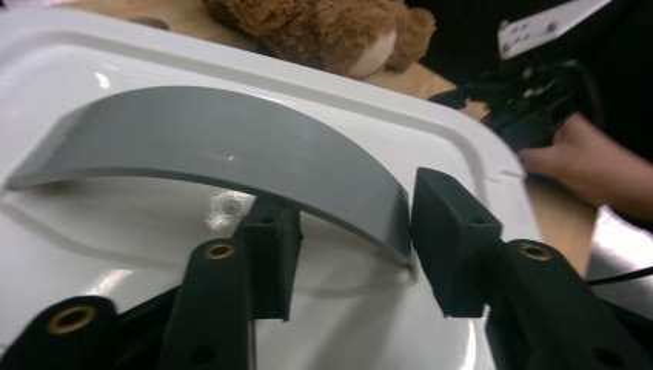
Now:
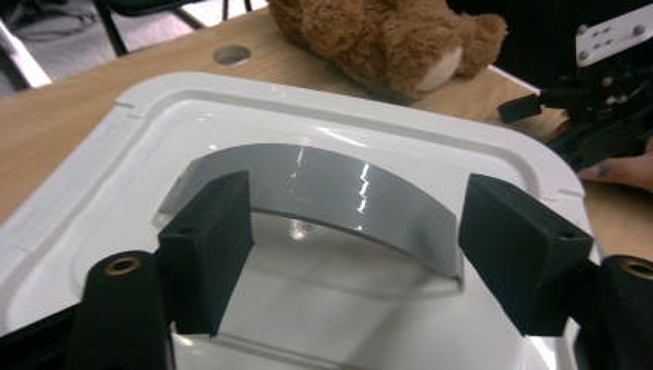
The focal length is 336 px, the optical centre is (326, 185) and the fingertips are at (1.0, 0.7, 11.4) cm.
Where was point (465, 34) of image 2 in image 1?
[400, 18]
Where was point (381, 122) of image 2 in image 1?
[315, 94]
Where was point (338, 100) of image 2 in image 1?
[268, 64]
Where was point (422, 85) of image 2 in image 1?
[357, 68]
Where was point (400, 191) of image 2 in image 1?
[351, 156]
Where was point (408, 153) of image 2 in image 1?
[350, 127]
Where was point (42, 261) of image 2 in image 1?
out of view
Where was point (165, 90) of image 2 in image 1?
[29, 26]
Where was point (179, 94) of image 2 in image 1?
[51, 36]
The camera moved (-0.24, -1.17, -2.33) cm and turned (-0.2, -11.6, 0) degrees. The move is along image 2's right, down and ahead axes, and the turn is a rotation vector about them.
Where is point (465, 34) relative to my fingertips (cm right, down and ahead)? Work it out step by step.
Same point in image 1: (400, 18)
Lens distortion: small
Corrected for the turn = (400, 18) rotated by (0.2, 11.6, 0) degrees = (476, 5)
Parallax in y = 5 − 34 = -29 px
Pixels from centre = 5 − 185 = -180 px
Depth = (focal length × move down − pixels from centre × move ahead) ÷ parallax = (336 × (-1.17) − (-180) × (-2.33)) ÷ (-29) = (-393.12 − 419.4) ÷ (-29) = -812.52 ÷ (-29) = 28.0 cm
Right of the camera ≈ 11.7 cm
Down from the camera ≈ -12.7 cm
Offset = (right, down, depth) − fingertips = (11.7, -12.7, 28.0) − (1.0, 0.7, 11.4) = (10.7, -13.4, 16.6) cm
Between the fingers? no
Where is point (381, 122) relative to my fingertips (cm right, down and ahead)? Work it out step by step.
Same point in image 1: (315, 94)
Lens distortion: small
Corrected for the turn = (315, 94) rotated by (0.2, 11.6, 0) degrees = (384, 91)
Parallax in y = 91 − 122 = -31 px
Pixels from centre = 91 − 185 = -94 px
Depth = (focal length × move down − pixels from centre × move ahead) ÷ parallax = (336 × (-1.17) − (-94) × (-2.33)) ÷ (-31) = (-393.12 − 219.02) ÷ (-31) = -612.14 ÷ (-31) = 19.7 cm
Right of the camera = (x − centre x) × depth ÷ focal length = (381 − 326) × 19.7 ÷ 336 = 3.2 cm
Down from the camera = (y − centre y) × depth ÷ focal length = (122 − 185) × 19.7 ÷ 336 = -3.7 cm
Offset = (right, down, depth) − fingertips = (3.2, -3.7, 19.7) − (1.0, 0.7, 11.4) = (2.2, -4.4, 8.3) cm
Between the fingers? no
